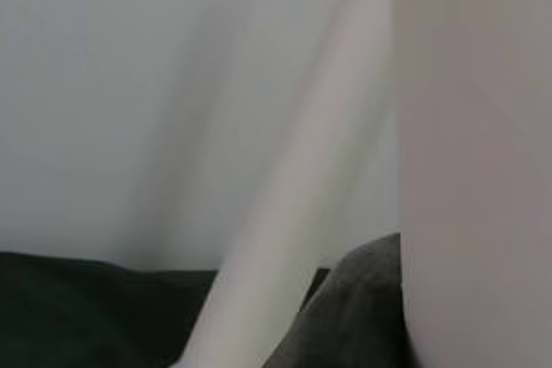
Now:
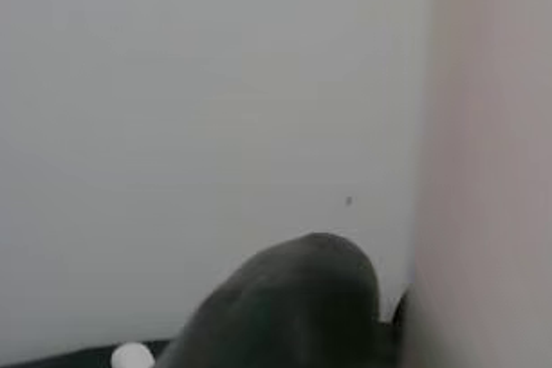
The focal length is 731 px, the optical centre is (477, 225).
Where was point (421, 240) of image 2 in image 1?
moved
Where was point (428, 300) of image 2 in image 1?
moved
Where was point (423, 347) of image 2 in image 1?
on the gripper
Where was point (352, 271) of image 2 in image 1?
on the gripper
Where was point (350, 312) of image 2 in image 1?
on the gripper
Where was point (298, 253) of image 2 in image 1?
on the gripper
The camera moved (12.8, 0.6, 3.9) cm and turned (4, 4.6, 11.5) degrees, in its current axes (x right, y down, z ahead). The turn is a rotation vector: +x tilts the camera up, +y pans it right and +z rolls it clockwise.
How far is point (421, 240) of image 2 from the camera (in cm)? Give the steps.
In image 1: it moved, so can't triangulate
Depth by eye ≈ 9.2 cm
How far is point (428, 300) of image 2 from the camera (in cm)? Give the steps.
In image 1: it moved, so can't triangulate
Depth by eye ≈ 8.9 cm
